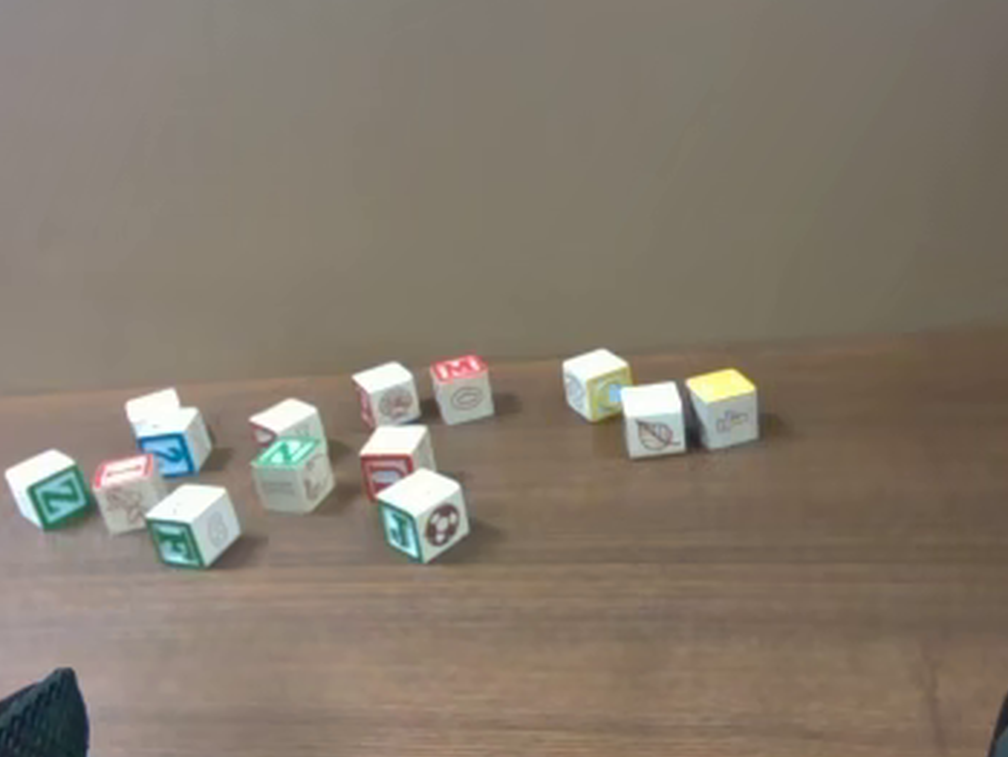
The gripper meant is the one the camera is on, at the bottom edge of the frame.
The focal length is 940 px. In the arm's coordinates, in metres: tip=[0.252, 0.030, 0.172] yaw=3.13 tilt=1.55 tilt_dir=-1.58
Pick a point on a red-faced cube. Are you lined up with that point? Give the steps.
Red-faced cube: pixel (394, 452)
Spot straight below the gripper: below the image
Error right in the image ~ -0.097 m
Error up in the image ~ 0.355 m
Image right, in the arm's axes = (cos(yaw), sin(yaw)) = (cos(3.13), sin(3.13)) = (-1.000, 0.012)
Image up, in the arm's axes = (-sin(yaw), cos(yaw)) = (-0.012, -1.000)
Move = error right * image right + error up * image up = -0.097 * (-1.000, 0.012) + 0.355 * (-0.012, -1.000) = (0.093, -0.356) m
Goal = tip + move = (0.252, 0.030) + (0.093, -0.356) = (0.345, -0.326) m
Length of the move = sqrt(0.093**2 + (-0.356)**2) = 0.368 m
Lined up (within 0.02 m)? 0.368 >= 0.02, so no
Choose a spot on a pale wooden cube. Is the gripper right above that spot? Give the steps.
Pale wooden cube: pixel (420, 504)
Spot straight below the gripper: below the image
Error right in the image ~ -0.078 m
Error up in the image ~ 0.304 m
Image right, in the arm's axes = (cos(yaw), sin(yaw)) = (cos(3.13), sin(3.13)) = (-1.000, 0.012)
Image up, in the arm's axes = (-sin(yaw), cos(yaw)) = (-0.012, -1.000)
Move = error right * image right + error up * image up = -0.078 * (-1.000, 0.012) + 0.304 * (-0.012, -1.000) = (0.074, -0.305) m
Goal = tip + move = (0.252, 0.030) + (0.074, -0.305) = (0.326, -0.275) m
Length of the move = sqrt(0.074**2 + (-0.305)**2) = 0.314 m
Lined up (within 0.02 m)? 0.314 >= 0.02, so no
